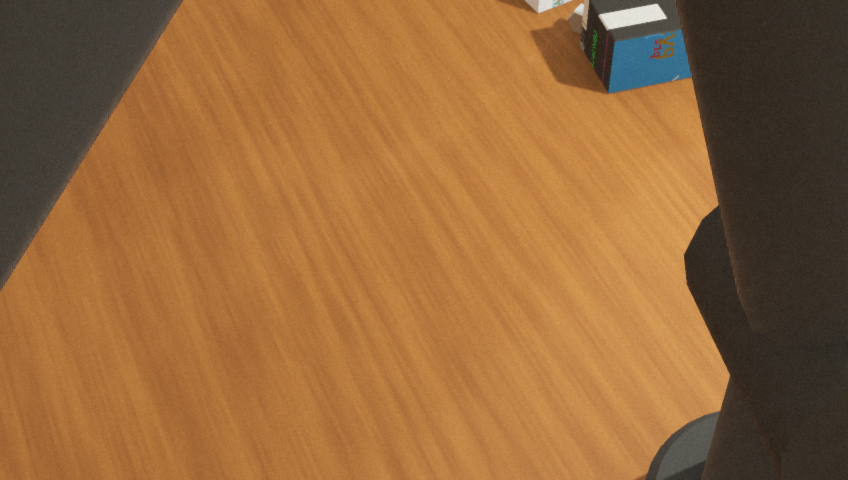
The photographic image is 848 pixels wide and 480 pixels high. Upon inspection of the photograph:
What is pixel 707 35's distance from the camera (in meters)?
0.276

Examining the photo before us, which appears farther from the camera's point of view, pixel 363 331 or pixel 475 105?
pixel 475 105

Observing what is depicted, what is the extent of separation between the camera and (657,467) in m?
0.488

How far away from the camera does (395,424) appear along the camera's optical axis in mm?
545

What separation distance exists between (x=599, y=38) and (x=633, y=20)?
0.072 feet

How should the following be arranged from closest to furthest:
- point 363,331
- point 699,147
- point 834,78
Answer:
point 834,78 < point 363,331 < point 699,147

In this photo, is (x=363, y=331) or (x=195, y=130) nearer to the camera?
(x=363, y=331)

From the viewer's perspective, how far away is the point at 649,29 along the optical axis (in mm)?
673

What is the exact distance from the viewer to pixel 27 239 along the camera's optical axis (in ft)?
0.539

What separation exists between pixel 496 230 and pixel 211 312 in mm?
149

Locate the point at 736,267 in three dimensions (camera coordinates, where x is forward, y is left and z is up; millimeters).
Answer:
(358, -91, -8)

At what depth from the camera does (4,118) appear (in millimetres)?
143

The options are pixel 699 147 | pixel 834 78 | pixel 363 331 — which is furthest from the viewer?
pixel 699 147

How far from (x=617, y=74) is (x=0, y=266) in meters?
0.560

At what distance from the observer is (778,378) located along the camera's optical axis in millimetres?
362

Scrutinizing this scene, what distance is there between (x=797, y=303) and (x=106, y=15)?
245mm

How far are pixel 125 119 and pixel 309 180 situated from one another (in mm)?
118

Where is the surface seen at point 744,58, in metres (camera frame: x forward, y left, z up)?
(0.272, -0.071, 0.040)

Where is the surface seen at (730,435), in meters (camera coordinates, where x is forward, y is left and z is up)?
(0.425, -0.106, -0.068)

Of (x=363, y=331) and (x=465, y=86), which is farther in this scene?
(x=465, y=86)

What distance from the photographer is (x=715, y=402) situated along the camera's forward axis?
55.1 cm

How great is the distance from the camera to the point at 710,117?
0.302 metres
